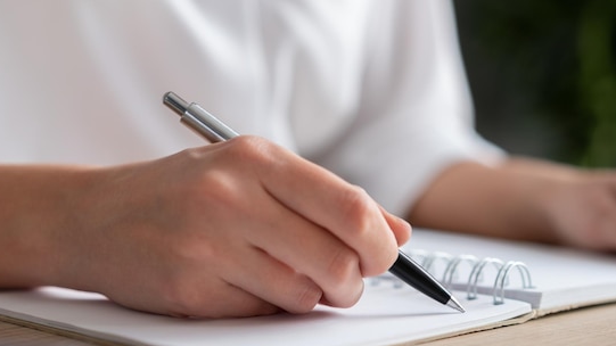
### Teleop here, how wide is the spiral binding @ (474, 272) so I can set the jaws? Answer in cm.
1.7 cm.

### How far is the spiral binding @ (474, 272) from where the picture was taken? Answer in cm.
55.9 cm.

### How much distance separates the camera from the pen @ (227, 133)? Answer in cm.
52.3 cm.

